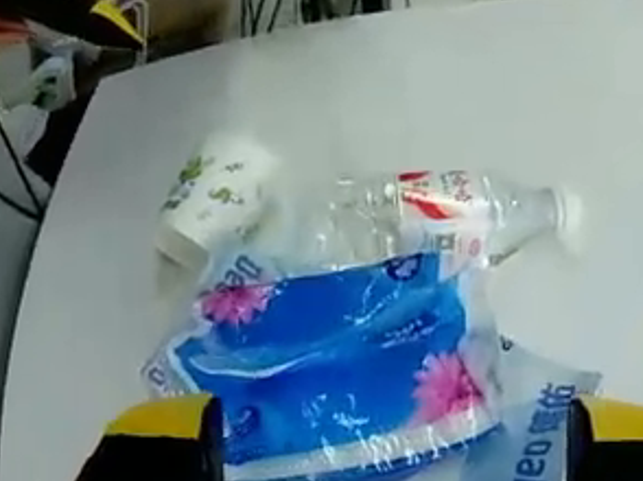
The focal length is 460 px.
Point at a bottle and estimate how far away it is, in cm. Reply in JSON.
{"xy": [471, 215], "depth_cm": 25.2}
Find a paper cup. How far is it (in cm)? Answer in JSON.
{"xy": [217, 200], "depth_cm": 27.1}
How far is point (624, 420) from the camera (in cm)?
8.5
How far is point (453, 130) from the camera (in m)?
0.39
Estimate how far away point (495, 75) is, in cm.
46.0
